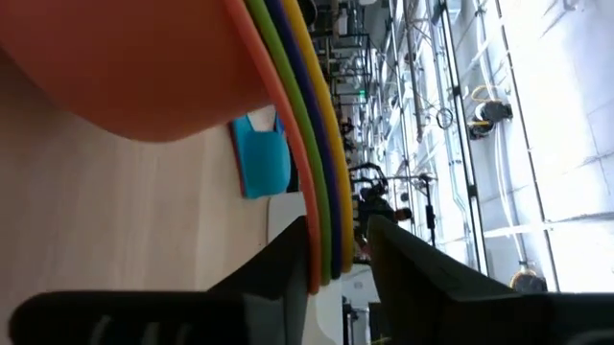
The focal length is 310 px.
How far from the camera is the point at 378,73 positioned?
4.536 metres

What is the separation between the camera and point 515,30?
3.485 m

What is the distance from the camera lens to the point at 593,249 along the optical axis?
8.739 ft

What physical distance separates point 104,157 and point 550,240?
3914 millimetres

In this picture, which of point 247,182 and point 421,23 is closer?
point 247,182

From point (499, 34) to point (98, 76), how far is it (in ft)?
15.257

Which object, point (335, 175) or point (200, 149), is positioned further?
point (200, 149)

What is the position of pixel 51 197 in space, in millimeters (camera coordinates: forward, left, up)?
(92, 77, -7)

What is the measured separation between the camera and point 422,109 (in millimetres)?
4384

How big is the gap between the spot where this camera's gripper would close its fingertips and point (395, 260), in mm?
33

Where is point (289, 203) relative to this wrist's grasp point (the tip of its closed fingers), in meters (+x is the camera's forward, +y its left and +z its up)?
(0.253, 0.033, -0.015)

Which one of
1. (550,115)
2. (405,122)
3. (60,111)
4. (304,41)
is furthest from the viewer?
(405,122)

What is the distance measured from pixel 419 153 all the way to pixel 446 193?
65.1 cm

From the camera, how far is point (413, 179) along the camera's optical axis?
4.363 metres

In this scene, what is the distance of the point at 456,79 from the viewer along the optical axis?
4.218m

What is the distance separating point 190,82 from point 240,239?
0.697 ft

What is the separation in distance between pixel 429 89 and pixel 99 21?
4.850 metres

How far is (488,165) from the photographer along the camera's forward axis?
3.886 m

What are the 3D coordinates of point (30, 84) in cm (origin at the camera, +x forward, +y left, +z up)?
(8.7, 7.8, 2.5)

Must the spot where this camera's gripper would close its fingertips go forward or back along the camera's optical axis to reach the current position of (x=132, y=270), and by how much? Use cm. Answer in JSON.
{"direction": "forward", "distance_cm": 1.8}

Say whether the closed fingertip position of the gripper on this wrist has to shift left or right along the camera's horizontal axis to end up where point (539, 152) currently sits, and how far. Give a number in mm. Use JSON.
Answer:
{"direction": "right", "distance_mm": 2369}

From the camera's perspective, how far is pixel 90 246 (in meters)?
0.106

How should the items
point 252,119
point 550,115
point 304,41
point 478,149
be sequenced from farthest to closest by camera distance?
point 478,149 → point 550,115 → point 252,119 → point 304,41

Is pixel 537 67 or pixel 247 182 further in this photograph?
pixel 537 67

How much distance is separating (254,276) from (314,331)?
0.294 metres

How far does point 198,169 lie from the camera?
7.52 inches

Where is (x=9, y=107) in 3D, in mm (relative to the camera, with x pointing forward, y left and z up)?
(81, 79, 18)
